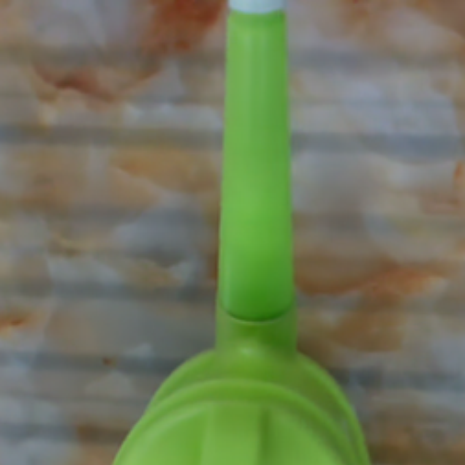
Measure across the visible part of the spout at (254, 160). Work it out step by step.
Actual size ≈ 2.6 cm
Edge pixels: (223, 160), (289, 160)
Size in pixels = 289 - 223 = 66 px
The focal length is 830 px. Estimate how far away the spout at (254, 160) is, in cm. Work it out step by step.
Depth = focal length * actual size / size in pixels = 830 * 2.6 / 66 = 32.7 cm
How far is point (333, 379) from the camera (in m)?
0.44
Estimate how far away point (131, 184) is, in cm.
43.5
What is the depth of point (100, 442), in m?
0.46
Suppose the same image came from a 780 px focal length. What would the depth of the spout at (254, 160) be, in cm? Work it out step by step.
Depth = focal length * actual size / size in pixels = 780 * 2.6 / 66 = 30.7 cm
